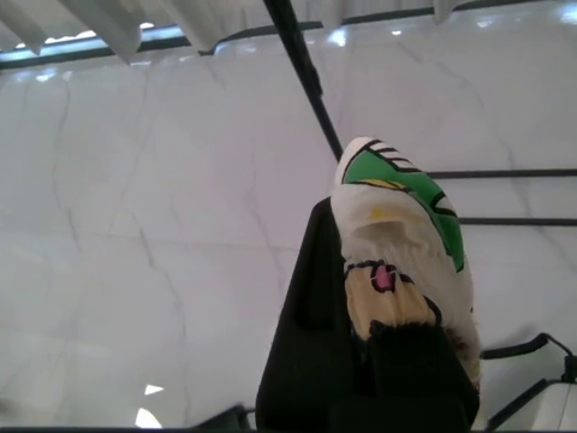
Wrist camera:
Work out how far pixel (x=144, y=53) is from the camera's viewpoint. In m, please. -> 1.794 metres.
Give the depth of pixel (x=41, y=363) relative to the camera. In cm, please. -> 127.0 centimetres.
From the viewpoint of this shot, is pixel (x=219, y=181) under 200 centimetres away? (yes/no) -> Yes.
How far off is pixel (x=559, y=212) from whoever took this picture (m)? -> 0.947 metres.
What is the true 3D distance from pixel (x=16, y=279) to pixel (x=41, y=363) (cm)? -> 36.9 centimetres.
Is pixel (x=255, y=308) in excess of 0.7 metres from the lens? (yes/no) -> Yes.
